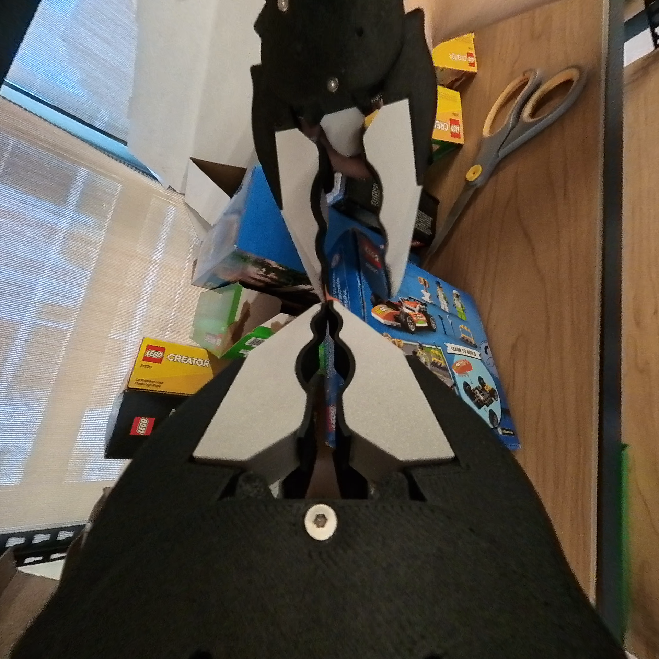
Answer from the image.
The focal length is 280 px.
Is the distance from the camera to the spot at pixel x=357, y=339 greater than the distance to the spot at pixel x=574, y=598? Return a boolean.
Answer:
True
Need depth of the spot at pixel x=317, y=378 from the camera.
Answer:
Around 8.8 inches.
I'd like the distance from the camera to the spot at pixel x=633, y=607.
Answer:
Around 18.3 inches.
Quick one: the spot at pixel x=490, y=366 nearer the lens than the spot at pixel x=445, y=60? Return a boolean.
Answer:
True
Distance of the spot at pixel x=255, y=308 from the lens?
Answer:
Around 12.7 inches.
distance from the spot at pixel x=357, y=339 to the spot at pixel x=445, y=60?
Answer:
Around 15.5 inches.
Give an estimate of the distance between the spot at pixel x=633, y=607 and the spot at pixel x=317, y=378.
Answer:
Around 28.2 inches.
